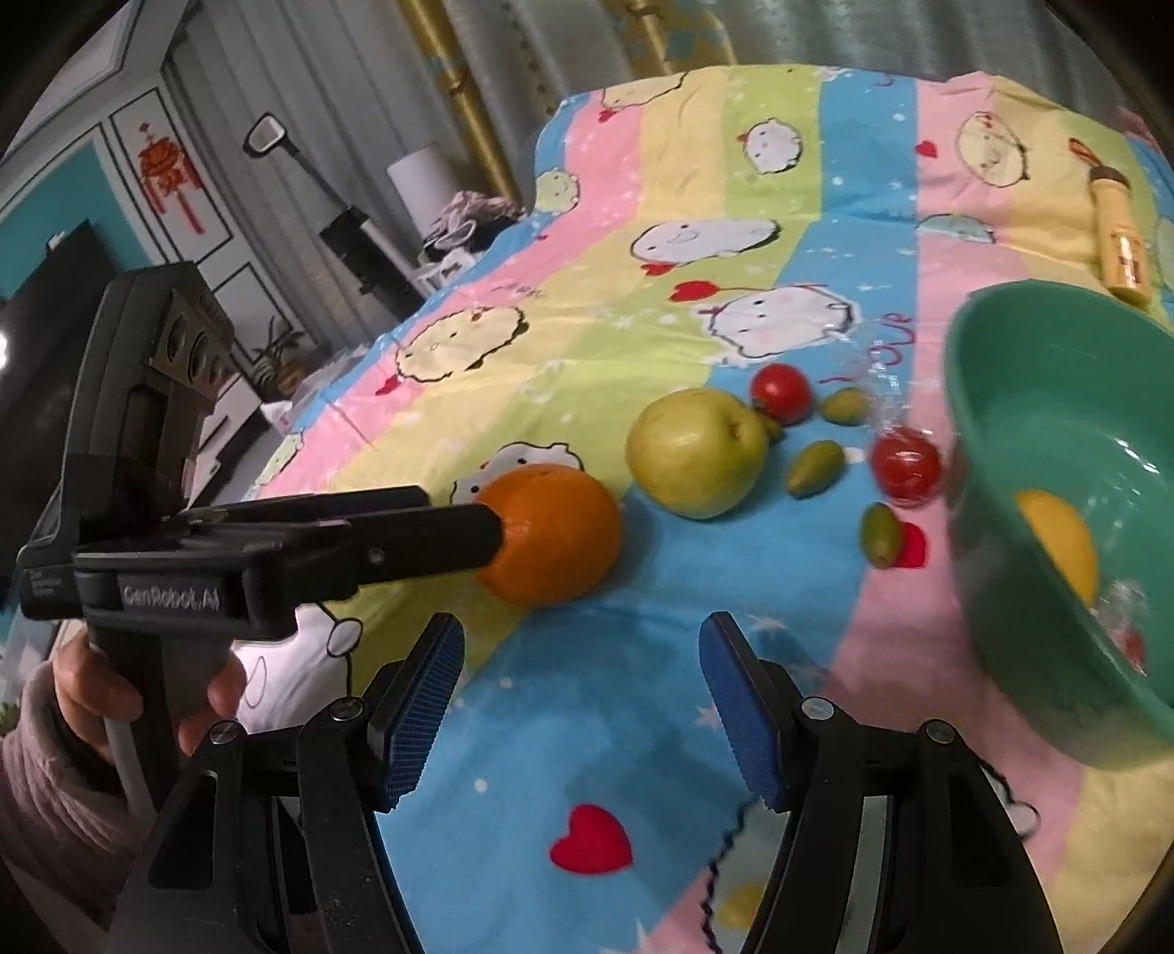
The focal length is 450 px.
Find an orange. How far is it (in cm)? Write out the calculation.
Pixel: (557, 536)
Edge pixels: (549, 464), (550, 605)
Size in pixels = √((550 - 549)² + (605 - 464)²) = 141 px
Physical size ≈ 5.4 cm
Depth = focal length · physical size / size in pixels = 450 · 5.4 / 141 = 17.2 cm
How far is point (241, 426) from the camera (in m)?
1.66
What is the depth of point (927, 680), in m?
0.11
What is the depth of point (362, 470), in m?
0.32
